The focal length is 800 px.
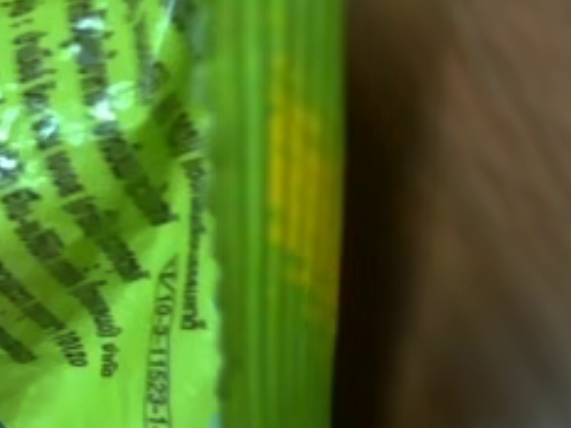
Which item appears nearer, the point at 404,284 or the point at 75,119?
the point at 75,119

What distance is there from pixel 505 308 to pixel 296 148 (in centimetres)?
4.0

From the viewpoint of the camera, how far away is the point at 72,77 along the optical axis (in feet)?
0.214

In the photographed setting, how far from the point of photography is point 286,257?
0.066 meters

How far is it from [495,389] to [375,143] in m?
0.031

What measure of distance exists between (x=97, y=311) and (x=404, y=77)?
41mm

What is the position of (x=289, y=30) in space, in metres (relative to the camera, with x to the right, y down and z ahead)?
(0.000, -0.014, 0.064)

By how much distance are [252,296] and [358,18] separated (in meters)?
0.037

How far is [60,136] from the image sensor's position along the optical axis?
0.212 ft

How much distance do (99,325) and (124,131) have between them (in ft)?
0.065

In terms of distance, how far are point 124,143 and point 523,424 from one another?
59 mm

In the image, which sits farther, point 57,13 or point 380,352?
point 380,352

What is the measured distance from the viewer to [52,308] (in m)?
0.072

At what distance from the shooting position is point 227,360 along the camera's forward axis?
0.065 m

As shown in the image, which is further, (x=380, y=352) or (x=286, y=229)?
(x=380, y=352)

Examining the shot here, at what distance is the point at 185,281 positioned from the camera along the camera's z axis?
0.218ft

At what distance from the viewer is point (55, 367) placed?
2.97 inches

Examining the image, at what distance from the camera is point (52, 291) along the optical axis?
0.233 ft

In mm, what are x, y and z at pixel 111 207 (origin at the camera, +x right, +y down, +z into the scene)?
(-15, -1, 67)

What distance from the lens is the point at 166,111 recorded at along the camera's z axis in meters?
0.064

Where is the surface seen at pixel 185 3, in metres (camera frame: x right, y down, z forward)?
(-0.008, -0.016, 0.061)
